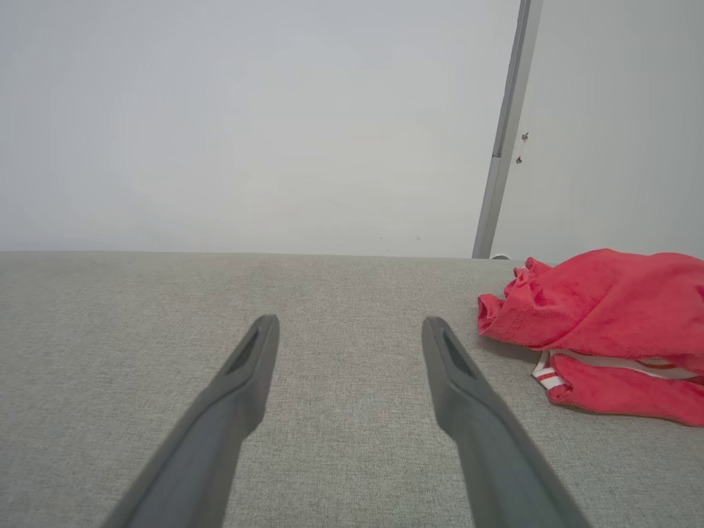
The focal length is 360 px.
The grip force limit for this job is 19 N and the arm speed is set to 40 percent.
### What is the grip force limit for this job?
The grip force limit is 19 N.

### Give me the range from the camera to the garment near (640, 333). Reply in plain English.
The camera is 241 millimeters from the garment near (640, 333).

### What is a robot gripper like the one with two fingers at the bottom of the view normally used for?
Grasping and holding objects

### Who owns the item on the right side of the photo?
The photo can't show who owns it.

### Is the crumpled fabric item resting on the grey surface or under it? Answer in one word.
On

